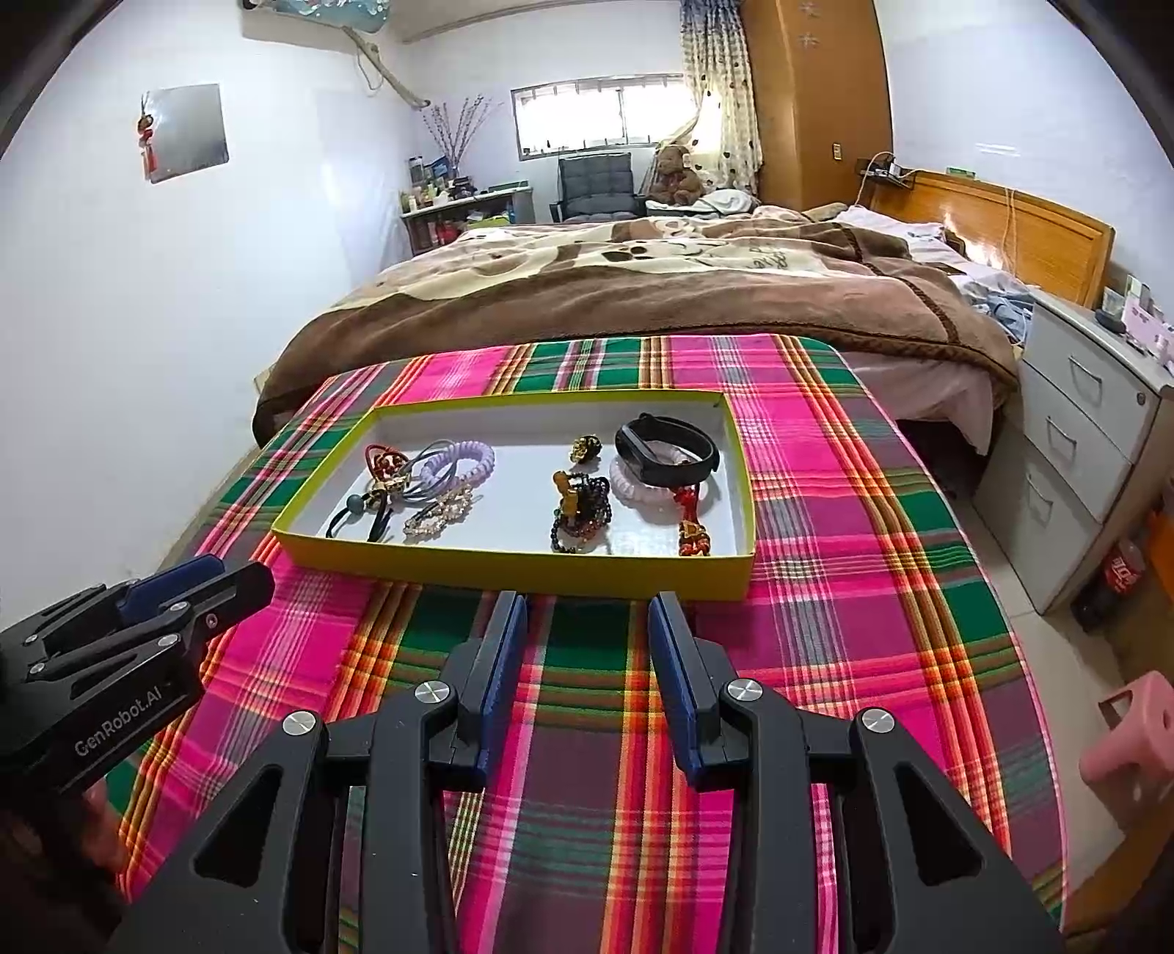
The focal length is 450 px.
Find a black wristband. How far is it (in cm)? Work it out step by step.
Position in the image: (633, 439)
Opposite edges: (615, 444), (719, 461)
Apparent size = sqrt((719 - 615)^2 + (461 - 444)^2) = 105 px
Physical size: about 6.3 cm
Distance from the camera = focal length * physical size / apparent size = 450 * 6.3 / 105 = 27.0 cm
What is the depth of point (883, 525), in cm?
22.4
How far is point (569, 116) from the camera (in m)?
2.153
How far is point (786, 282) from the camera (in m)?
0.792
